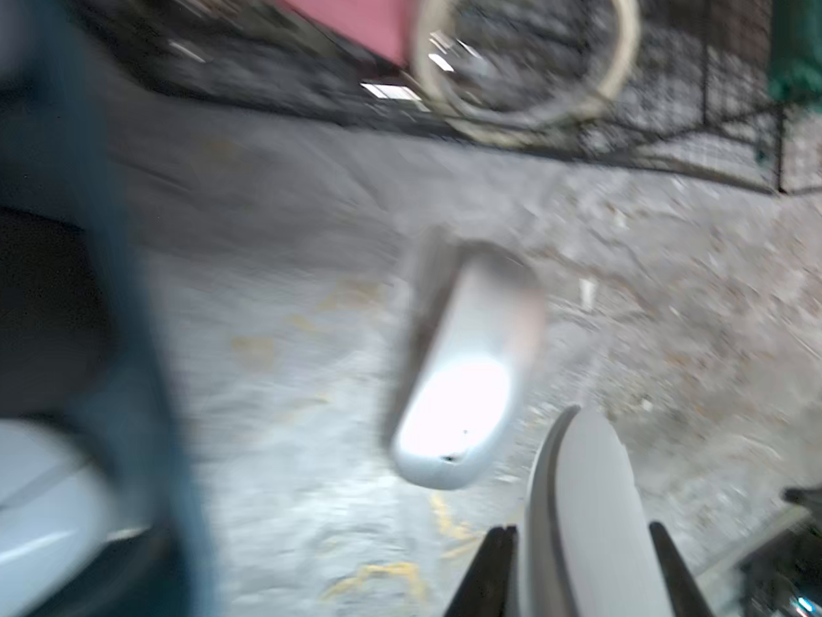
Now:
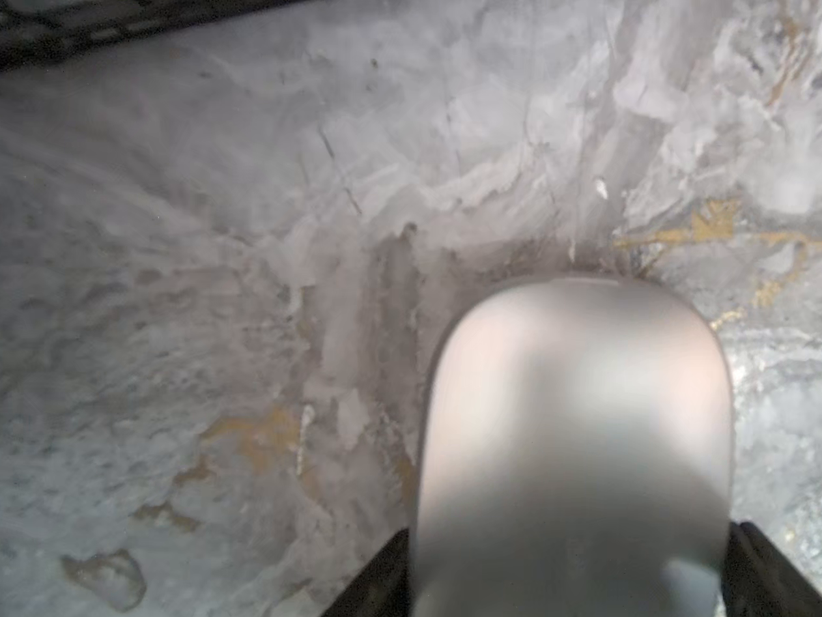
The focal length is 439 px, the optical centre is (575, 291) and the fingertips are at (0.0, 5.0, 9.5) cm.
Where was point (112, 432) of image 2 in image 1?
[294, 275]
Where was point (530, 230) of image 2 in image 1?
[488, 238]
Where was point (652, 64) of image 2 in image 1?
[535, 197]
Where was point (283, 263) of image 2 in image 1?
[396, 223]
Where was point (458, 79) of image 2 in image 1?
[476, 181]
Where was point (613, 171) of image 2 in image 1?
[517, 226]
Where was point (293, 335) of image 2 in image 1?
[389, 252]
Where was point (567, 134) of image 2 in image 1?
[505, 209]
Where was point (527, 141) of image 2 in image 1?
[492, 207]
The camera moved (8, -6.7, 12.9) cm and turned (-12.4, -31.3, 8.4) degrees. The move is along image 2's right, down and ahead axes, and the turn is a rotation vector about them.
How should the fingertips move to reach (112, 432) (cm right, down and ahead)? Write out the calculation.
Same point in image 1: (294, 275)
Lens distortion: small
Corrected for the turn = (294, 275) rotated by (12.4, 31.3, -8.4) degrees = (556, 206)
Disparity in x = 556 − 112 = 444 px
Pixels from centre = 556 − 575 = -19 px
Depth = (focal length × move right − pixels from centre × move ahead) ÷ disparity = (439 × 8 − (-19) × 12.9) ÷ 444 = (3512 − (-245.1)) ÷ 444 = 3757.1 ÷ 444 = 8.5 cm
Right of the camera = (x − centre x) × depth ÷ focal length = (112 − 575) × 8.5 ÷ 439 = -9.0 cm
Down from the camera = (y − centre y) × depth ÷ focal length = (432 − 291) × 8.5 ÷ 439 = 2.7 cm
Offset = (right, down, depth) − fingertips = (-9.0, 2.7, 8.5) − (0.0, 5.0, 9.5) = (-9.0, -2.3, -1.0) cm
Between the fingers? no
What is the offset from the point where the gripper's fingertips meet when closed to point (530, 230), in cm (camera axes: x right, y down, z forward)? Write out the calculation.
Same point in image 1: (488, 238)
Lens distortion: small
Corrected for the turn = (488, 238) rotated by (12.4, 31.3, -8.4) degrees = (722, 127)
Disparity in x = 722 − 530 = 192 px
Pixels from centre = 722 − 575 = 147 px
Depth = (focal length × move right − pixels from centre × move ahead) ÷ disparity = (439 × 8 − 147 × 12.9) ÷ 192 = (3512 − 1896.3) ÷ 192 = 1615.7 ÷ 192 = 8.4 cm
Right of the camera = (x − centre x) × depth ÷ focal length = (530 − 575) × 8.4 ÷ 439 = -0.9 cm
Down from the camera = (y − centre y) × depth ÷ focal length = (230 − 291) × 8.4 ÷ 439 = -1.2 cm
Offset = (right, down, depth) − fingertips = (-0.9, -1.2, 8.4) − (0.0, 5.0, 9.5) = (-0.9, -6.2, -1.1) cm
Between the fingers? no
